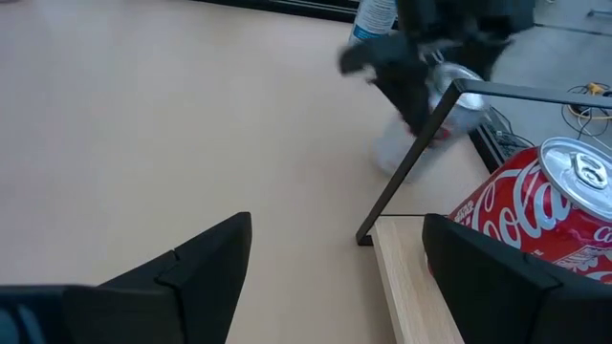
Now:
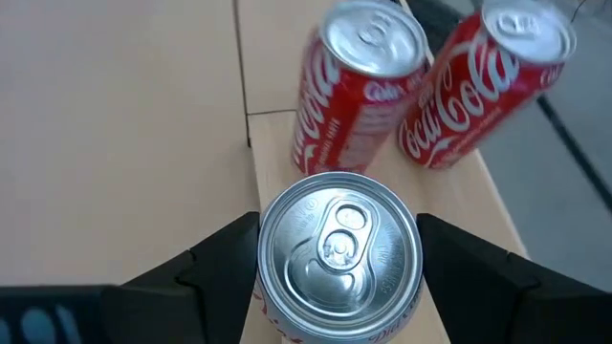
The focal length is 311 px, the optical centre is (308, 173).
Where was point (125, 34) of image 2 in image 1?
[238, 115]
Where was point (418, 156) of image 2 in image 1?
hidden
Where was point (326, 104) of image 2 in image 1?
[536, 236]
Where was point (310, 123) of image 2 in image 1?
hidden
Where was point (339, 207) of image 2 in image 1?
out of view
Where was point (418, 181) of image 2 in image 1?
hidden
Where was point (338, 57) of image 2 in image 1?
[574, 198]
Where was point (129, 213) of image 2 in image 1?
[239, 302]
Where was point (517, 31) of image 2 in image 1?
out of view
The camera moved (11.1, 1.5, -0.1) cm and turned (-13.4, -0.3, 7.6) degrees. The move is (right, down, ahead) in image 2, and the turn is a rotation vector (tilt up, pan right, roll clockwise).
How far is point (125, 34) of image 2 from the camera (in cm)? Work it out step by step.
Same point in image 1: (238, 115)
Lens distortion: small
With the camera's turn undone = (238, 115) rotated by (13.4, 0.3, -7.6) degrees = (222, 46)
Shift in x = 222 - 125 = 97 px
Pixels from centre = 222 - 308 = -86 px
Depth = (focal length · move right - pixels from centre · move ahead) / shift = (311 · 11.1 - (-86) · (-0.1)) / 97 = (3452.1 - 8.6) / 97 = 3443.5 / 97 = 35.5 cm
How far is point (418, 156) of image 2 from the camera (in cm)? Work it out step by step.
Same point in image 1: hidden, so can't triangulate
Estimated depth ≈ 25.5 cm
